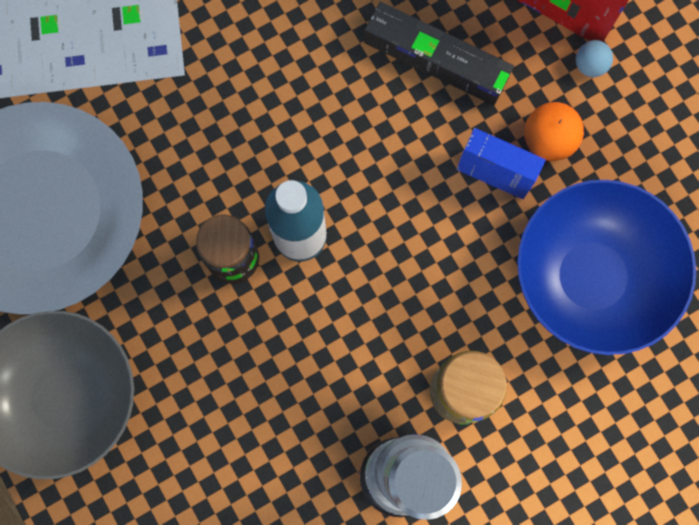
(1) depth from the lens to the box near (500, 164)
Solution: Roughly 110.7 centimetres
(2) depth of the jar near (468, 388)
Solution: Roughly 102.1 centimetres
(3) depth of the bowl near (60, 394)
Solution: Roughly 113.5 centimetres
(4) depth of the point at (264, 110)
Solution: Roughly 120.3 centimetres
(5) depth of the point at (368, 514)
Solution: Roughly 111.3 centimetres
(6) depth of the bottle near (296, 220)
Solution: Roughly 101.9 centimetres
